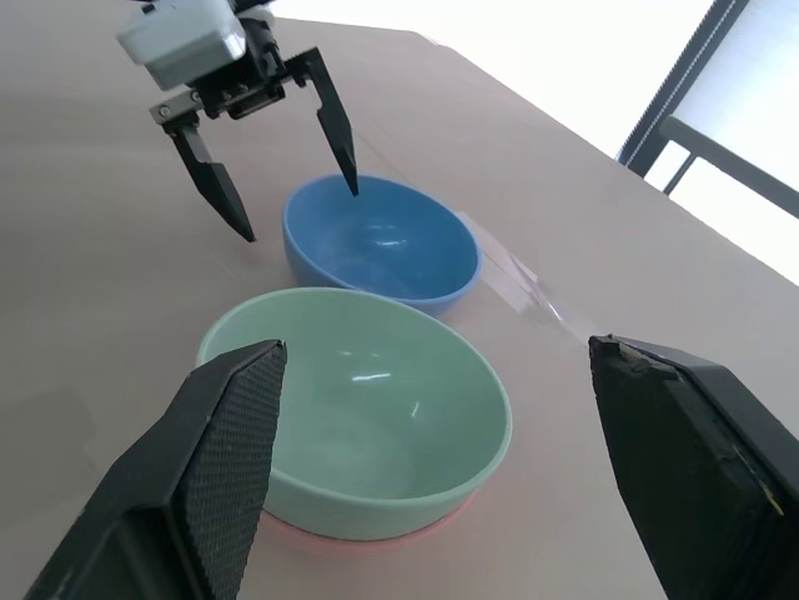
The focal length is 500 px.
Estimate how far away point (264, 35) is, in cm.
26.8
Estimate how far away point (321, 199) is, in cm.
34.6
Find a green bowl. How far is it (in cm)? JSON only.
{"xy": [363, 399], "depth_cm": 27.4}
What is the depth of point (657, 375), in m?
0.075
